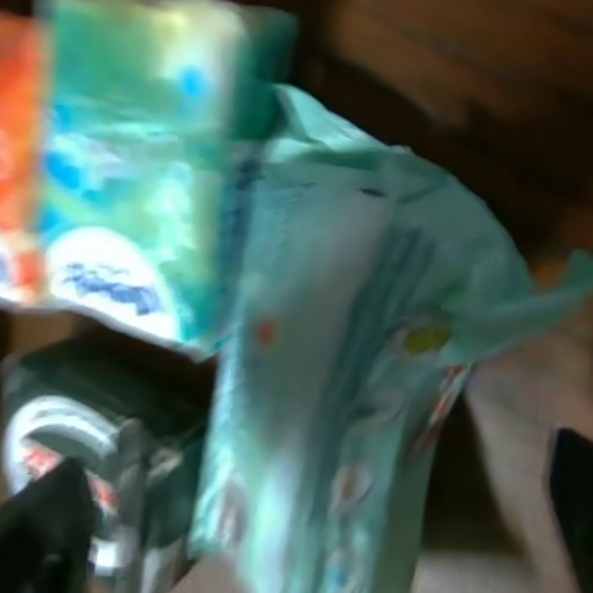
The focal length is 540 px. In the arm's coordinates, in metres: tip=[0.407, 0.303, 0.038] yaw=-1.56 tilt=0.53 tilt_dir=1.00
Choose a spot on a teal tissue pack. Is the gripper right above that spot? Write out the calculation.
Teal tissue pack: at (139, 182)
Going straight down, the gripper lands at: (318, 475)
Error right in the picture: about -0.042 m
Error up in the picture: about 0.055 m
Picture right, in the arm's axes = (cos(yaw), sin(yaw)) = (cos(-1.56), sin(-1.56)) = (0.011, -1.000)
Picture up, in the arm's axes = (-sin(yaw), cos(yaw)) = (1.000, 0.011)
Move = error right * picture right + error up * picture up = -0.042 * (0.011, -1.000) + 0.055 * (1.000, 0.011) = (0.055, 0.043) m
New position = tip + move = (0.407, 0.303) + (0.055, 0.043) = (0.462, 0.346) m
Length of the move = sqrt(0.055^2 + 0.043^2) = 0.070 m
Lined up (within 0.02 m)? 0.070 >= 0.02, so no
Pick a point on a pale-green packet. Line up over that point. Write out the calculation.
Pale-green packet: at (343, 330)
Going straight down, the gripper lands at: (318, 475)
Error right in the picture: about 0.005 m
Error up in the picture: about 0.029 m
Picture right, in the arm's axes = (cos(yaw), sin(yaw)) = (cos(-1.56), sin(-1.56)) = (0.011, -1.000)
Picture up, in the arm's axes = (-sin(yaw), cos(yaw)) = (1.000, 0.011)
Move = error right * picture right + error up * picture up = 0.005 * (0.011, -1.000) + 0.029 * (1.000, 0.011) = (0.029, -0.005) m
New position = tip + move = (0.407, 0.303) + (0.029, -0.005) = (0.436, 0.298) m
Length of the move = sqrt(0.029^2 + (-0.005)^2) = 0.029 m
Lined up to begin with (within 0.02 m)? 0.029 >= 0.02, so no
